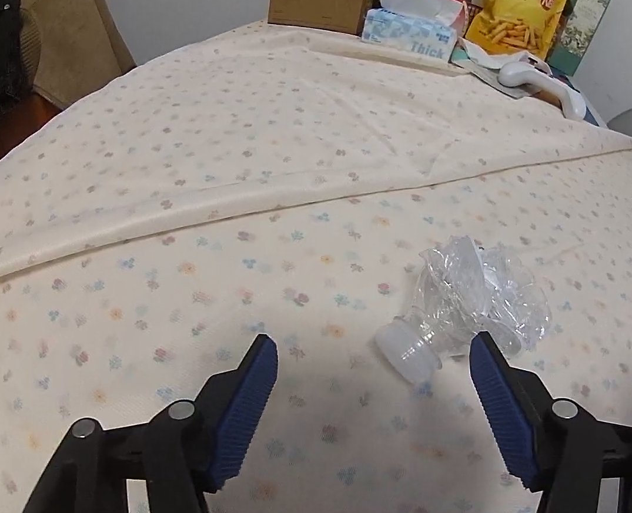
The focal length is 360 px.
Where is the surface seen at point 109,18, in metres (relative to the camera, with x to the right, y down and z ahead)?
(-0.353, -0.370, 0.417)

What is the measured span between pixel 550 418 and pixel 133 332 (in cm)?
17.9

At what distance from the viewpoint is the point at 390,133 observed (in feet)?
0.993

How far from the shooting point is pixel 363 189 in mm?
244

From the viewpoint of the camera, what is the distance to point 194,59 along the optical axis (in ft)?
1.267

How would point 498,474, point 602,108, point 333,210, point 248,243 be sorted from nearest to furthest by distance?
point 498,474, point 248,243, point 333,210, point 602,108

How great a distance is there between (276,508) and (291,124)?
0.907 ft

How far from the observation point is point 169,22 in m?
1.074

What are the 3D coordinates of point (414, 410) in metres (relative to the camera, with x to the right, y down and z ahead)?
(0.044, 0.073, 0.154)

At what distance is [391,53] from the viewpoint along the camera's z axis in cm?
41.3

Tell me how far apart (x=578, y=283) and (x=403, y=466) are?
18.6 centimetres

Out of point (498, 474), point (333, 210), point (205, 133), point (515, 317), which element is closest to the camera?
point (498, 474)

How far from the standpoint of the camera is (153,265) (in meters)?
0.193

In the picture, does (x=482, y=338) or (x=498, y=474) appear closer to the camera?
(x=482, y=338)

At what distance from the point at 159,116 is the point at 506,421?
338 millimetres

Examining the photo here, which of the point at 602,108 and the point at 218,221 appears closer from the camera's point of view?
the point at 218,221

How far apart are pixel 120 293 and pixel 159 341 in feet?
0.128

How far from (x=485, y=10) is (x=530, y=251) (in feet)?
2.155

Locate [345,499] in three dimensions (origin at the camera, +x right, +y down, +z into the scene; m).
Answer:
(0.009, 0.101, 0.126)

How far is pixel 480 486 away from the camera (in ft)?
0.421

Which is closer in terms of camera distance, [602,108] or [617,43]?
[617,43]

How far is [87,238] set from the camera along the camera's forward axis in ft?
0.614

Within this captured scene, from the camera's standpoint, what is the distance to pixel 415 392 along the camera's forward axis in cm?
16.0
